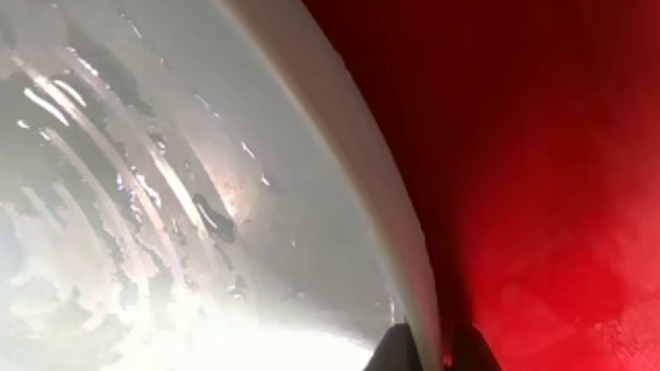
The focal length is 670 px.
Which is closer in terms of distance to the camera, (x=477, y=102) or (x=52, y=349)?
(x=477, y=102)

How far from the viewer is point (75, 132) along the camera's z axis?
0.345 feet

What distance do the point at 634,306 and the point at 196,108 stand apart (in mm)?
62

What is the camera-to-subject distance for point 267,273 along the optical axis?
4.17 inches

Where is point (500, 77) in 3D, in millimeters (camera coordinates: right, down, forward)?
(18, -11, 69)

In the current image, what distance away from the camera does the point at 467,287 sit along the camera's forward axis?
9.1 cm

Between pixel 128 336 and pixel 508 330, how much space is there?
0.074m

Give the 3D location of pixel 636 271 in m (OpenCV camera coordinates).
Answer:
(0.037, 0.011, 0.078)

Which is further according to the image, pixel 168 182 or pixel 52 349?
pixel 52 349

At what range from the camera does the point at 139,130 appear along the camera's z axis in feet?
0.324

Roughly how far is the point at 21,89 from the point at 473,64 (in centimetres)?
6.9

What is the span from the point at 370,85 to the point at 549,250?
0.030 meters

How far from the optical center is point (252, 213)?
0.100 m

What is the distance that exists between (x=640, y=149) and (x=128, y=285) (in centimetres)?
9.0

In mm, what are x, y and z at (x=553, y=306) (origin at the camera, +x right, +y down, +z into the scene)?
(30, 16, 87)

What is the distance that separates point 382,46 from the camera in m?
0.073

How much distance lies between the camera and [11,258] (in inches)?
5.27

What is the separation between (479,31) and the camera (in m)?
0.067

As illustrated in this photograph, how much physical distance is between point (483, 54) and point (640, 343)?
4.6 centimetres

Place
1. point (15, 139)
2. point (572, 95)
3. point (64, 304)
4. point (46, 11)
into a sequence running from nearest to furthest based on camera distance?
1. point (572, 95)
2. point (46, 11)
3. point (15, 139)
4. point (64, 304)

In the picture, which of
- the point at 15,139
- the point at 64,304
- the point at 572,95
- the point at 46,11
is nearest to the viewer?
the point at 572,95

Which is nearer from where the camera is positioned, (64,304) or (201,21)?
(201,21)

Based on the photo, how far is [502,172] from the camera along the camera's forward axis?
7.7 centimetres
